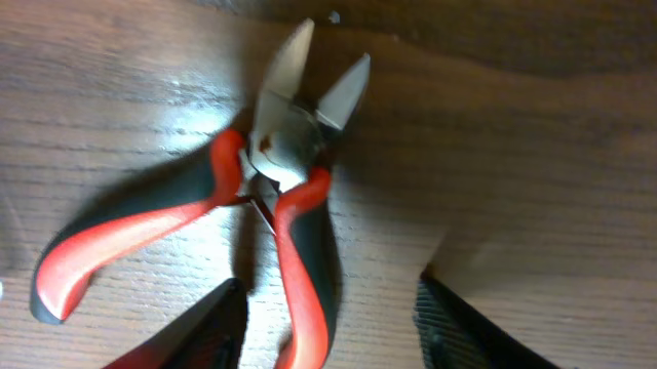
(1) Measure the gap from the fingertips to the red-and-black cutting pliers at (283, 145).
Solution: 0.053 meters
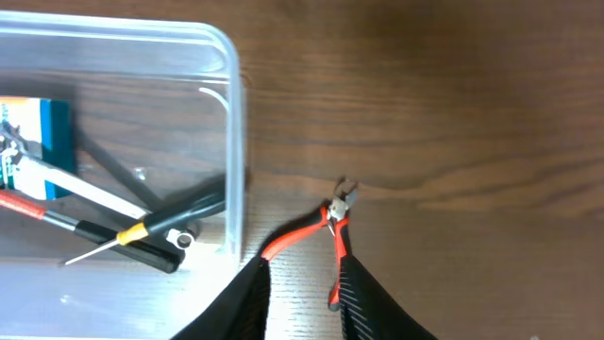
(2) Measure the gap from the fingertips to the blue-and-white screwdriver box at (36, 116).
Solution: 0.244 meters
